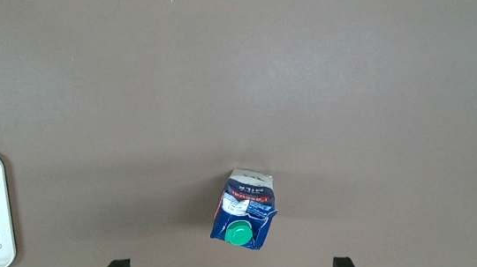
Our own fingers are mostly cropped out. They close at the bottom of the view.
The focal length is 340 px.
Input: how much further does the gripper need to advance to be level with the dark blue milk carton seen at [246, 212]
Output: Approx. 25.5 centimeters.
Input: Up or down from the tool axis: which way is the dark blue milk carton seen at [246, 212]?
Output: Down.
